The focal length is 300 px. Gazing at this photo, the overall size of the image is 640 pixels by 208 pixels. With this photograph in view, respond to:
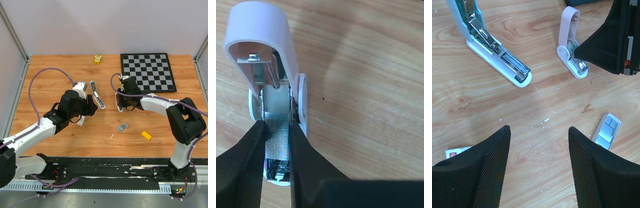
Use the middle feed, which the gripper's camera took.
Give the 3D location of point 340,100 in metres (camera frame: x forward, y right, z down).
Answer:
(0.169, 0.011, -0.002)

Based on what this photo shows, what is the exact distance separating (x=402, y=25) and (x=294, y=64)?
6.7 centimetres

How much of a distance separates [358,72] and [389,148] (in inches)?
1.80

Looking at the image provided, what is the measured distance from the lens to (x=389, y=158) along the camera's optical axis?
17.4cm

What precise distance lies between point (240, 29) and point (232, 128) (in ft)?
0.311

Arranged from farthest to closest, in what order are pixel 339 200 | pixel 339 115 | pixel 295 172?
pixel 339 115
pixel 295 172
pixel 339 200

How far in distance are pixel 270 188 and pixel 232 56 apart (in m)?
0.106

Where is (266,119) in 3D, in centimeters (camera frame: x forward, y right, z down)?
(14.1, -2.6, 0.7)

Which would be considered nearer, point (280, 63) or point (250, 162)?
point (250, 162)

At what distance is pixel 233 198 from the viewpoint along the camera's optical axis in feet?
0.206

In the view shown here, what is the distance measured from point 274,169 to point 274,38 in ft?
0.244

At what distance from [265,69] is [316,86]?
0.173 feet

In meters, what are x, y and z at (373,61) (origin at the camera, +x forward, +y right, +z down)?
(0.163, 0.028, -0.023)

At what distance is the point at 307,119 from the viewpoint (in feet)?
0.554

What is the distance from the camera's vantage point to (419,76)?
163mm

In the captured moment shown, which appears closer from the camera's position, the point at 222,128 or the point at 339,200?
the point at 339,200

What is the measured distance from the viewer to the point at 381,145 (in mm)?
173

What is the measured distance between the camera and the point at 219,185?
71 millimetres

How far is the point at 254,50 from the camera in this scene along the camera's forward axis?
107mm

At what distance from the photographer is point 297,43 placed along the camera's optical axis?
165 mm

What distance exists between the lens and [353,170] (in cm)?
17.7

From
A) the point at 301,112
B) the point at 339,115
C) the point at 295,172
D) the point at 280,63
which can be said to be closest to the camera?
the point at 295,172

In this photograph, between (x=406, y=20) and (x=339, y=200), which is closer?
(x=339, y=200)
